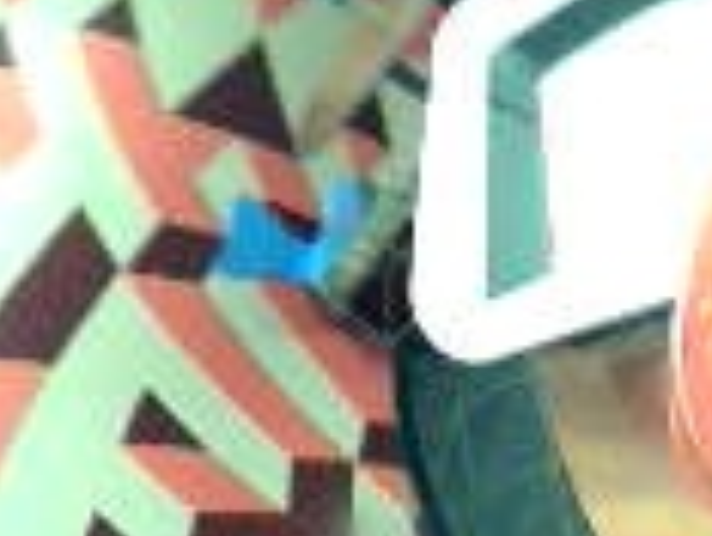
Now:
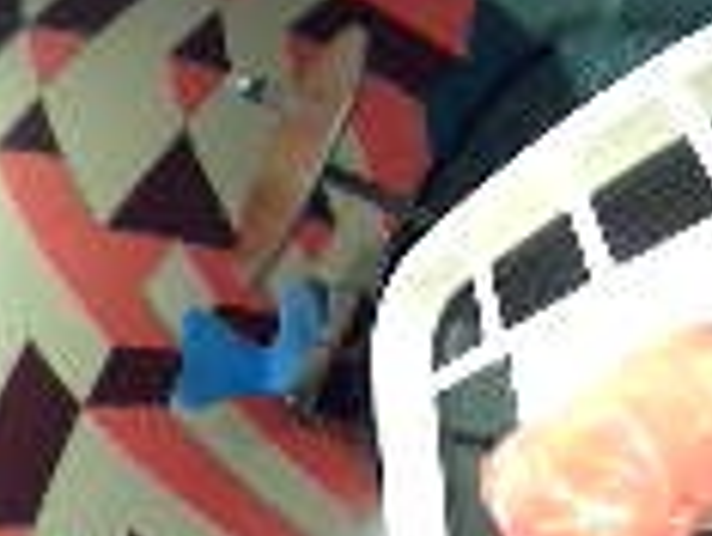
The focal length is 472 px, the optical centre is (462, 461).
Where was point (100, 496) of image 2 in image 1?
[124, 352]
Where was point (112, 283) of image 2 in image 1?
[169, 165]
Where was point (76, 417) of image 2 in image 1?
[112, 278]
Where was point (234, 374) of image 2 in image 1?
[273, 265]
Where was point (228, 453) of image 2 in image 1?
[255, 338]
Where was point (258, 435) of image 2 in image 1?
[289, 329]
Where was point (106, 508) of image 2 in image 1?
[128, 364]
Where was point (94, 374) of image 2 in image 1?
[136, 244]
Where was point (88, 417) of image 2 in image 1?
[124, 280]
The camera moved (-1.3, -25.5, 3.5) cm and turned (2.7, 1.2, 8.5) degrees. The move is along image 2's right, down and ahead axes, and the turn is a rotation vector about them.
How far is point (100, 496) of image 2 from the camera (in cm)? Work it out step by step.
Same point in image 1: (124, 352)
Lens distortion: too large to triangulate
Depth ~ 132.1 cm
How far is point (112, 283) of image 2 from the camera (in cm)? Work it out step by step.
Same point in image 1: (169, 165)
Lens distortion: too large to triangulate
Depth ~ 158.3 cm
